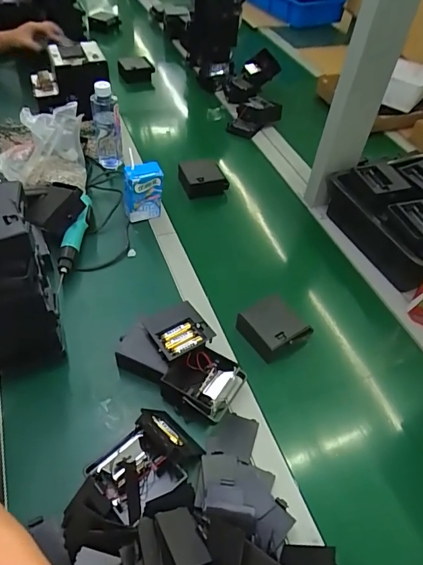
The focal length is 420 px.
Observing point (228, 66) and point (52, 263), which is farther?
point (228, 66)

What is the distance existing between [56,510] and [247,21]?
183.2cm

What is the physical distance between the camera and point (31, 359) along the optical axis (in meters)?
0.61

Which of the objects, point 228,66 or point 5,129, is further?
point 228,66

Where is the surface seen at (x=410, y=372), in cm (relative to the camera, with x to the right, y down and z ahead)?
(37.4, 17.0, 79.1)

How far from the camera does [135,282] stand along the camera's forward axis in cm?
76.9

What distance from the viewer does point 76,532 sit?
0.46 meters

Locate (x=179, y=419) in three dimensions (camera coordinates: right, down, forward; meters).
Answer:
(-0.044, 0.189, 0.580)

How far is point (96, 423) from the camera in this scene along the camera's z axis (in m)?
0.58

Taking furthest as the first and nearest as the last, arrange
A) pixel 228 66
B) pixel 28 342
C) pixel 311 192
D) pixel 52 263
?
pixel 228 66, pixel 311 192, pixel 52 263, pixel 28 342

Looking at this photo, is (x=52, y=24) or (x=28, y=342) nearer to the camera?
(x=28, y=342)

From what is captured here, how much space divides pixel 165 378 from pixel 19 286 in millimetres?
223

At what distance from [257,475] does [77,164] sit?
2.355 ft

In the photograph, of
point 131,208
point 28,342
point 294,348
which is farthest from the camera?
point 131,208

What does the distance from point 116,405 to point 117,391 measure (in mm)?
22

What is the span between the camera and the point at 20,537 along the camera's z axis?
297 millimetres

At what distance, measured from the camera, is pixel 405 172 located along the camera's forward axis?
820mm

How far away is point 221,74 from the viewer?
1.34 meters

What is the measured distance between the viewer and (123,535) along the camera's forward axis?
1.471 ft

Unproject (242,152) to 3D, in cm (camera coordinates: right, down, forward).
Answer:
(9.3, -39.4, 127.4)

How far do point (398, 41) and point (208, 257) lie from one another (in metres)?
0.66

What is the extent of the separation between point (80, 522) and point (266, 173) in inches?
40.57

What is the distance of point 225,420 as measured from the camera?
1.921 feet
